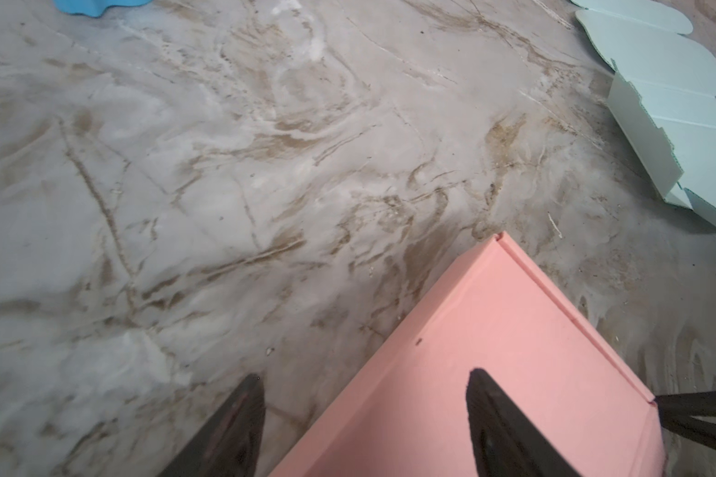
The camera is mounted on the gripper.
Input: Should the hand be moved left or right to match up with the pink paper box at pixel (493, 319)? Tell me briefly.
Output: Right, that's it.
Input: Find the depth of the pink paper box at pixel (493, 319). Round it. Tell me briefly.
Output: About 5 inches.
